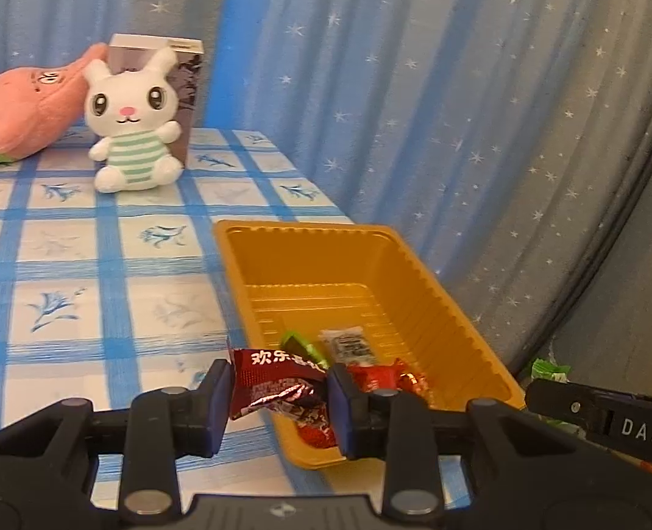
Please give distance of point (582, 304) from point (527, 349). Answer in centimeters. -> The actual distance between point (582, 304) and point (527, 349) is close to 27.0 centimeters.
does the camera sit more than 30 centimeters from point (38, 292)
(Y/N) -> Y.
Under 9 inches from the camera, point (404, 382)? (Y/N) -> N.
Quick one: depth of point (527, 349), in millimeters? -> Point (527, 349) has a depth from the camera of 1398 millimeters.
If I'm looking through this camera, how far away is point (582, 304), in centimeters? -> From where the picture was taken, point (582, 304) is about 120.1 centimeters away.
